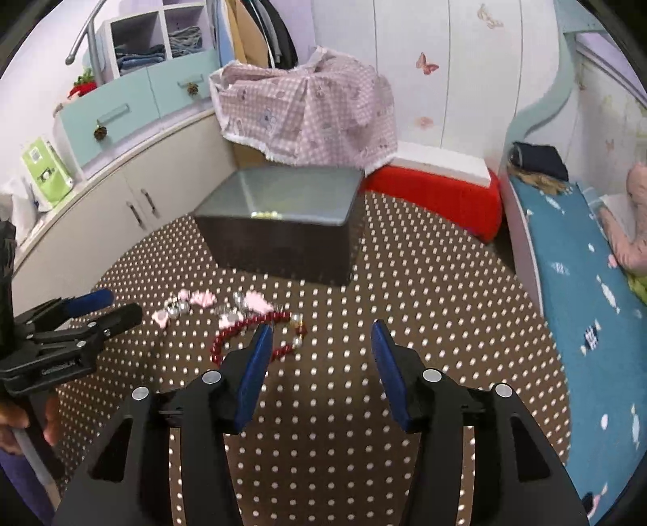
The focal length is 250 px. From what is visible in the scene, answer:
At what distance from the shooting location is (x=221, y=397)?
0.069 m

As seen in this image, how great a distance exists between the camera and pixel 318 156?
0.756 meters

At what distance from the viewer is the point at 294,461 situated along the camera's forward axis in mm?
124

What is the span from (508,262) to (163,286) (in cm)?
144.8

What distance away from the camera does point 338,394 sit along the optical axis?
155mm

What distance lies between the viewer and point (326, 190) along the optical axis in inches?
7.90

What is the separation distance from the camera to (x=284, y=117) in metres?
0.705

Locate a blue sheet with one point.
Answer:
[574, 291]

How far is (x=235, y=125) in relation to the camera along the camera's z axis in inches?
32.99

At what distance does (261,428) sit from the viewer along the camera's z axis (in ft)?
0.464

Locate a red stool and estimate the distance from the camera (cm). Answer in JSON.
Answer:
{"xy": [437, 194], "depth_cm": 109.8}

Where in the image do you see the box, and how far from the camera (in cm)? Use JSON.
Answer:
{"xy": [283, 227], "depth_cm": 18.4}

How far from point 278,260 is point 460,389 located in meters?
0.177

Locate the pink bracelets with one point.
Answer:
[182, 306]

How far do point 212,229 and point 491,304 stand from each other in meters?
0.259

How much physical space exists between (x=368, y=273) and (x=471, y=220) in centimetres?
116.6

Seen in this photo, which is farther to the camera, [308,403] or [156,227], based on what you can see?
[156,227]

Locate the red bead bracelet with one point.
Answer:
(239, 330)

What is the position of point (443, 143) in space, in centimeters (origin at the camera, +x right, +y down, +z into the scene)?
(73.1, -73.4, 119.0)

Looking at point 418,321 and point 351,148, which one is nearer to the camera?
point 418,321

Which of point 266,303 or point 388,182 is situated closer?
point 266,303

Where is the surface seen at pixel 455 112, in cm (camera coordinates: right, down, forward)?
(75.4, -86.3, 101.9)
